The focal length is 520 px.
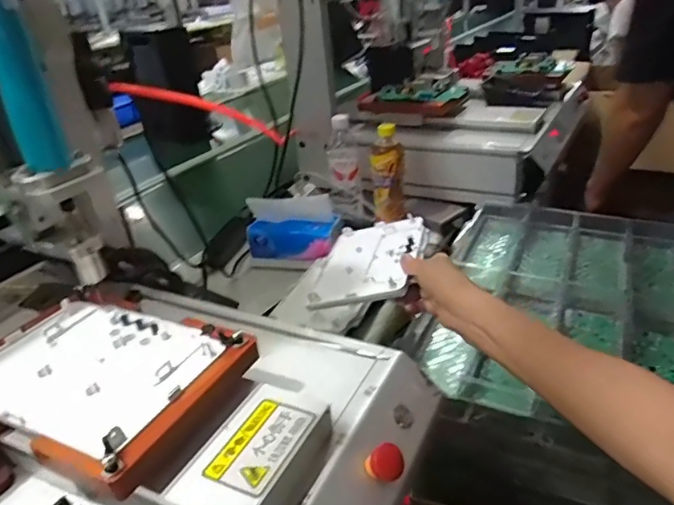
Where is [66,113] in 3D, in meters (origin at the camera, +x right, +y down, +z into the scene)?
(-0.291, -0.150, 0.590)

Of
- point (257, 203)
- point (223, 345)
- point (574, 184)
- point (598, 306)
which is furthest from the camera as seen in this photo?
point (574, 184)

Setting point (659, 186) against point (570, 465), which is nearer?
point (570, 465)

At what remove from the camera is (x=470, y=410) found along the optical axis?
23.47 inches

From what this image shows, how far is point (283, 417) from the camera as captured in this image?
1.374 feet

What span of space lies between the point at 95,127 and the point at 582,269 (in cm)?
71.0

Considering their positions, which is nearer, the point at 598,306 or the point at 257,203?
the point at 598,306

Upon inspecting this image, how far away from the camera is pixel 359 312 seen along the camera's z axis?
750 millimetres

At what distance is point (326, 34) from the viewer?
3.394 ft

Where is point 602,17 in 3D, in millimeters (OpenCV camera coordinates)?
(1256, -1113, 2416)

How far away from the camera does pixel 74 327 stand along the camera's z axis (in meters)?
0.495

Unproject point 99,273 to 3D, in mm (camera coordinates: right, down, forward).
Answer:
(-215, 20, 492)

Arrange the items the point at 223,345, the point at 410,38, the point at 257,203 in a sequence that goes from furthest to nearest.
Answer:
the point at 410,38 > the point at 257,203 > the point at 223,345

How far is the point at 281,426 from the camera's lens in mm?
410

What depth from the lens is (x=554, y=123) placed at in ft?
3.781

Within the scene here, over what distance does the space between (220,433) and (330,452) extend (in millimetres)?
89

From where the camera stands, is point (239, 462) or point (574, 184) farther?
point (574, 184)

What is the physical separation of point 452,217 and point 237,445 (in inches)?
28.63

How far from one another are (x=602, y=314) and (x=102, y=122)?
2.275 ft

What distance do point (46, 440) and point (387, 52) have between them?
3.810 feet

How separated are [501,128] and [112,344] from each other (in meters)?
0.867

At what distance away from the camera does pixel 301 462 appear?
394 millimetres

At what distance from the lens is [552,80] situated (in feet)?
4.042
